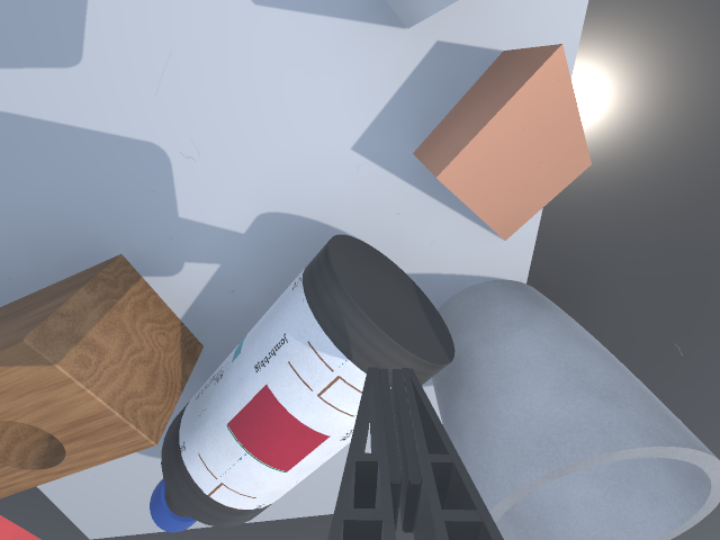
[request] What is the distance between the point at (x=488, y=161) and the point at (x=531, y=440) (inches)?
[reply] approx. 3.4 inches
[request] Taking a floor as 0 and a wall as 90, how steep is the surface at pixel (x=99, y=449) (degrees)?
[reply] approx. 0°
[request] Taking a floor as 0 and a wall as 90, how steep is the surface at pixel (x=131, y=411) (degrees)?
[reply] approx. 90°
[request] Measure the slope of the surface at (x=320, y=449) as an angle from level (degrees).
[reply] approx. 15°
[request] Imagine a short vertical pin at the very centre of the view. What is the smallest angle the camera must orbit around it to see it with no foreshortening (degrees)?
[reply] approx. 60°
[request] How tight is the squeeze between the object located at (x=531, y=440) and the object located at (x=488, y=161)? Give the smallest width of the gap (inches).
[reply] approx. 0.8 inches
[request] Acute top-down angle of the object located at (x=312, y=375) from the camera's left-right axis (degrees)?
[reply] approx. 50°
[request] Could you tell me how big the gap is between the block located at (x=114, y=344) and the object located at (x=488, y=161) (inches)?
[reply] approx. 5.2 inches
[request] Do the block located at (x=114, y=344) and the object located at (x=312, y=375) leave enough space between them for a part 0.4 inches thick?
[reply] no
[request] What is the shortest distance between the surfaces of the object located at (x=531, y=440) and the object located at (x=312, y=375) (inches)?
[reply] approx. 0.3 inches
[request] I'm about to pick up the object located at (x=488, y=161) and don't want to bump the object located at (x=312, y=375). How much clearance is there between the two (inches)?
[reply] approx. 1.6 inches
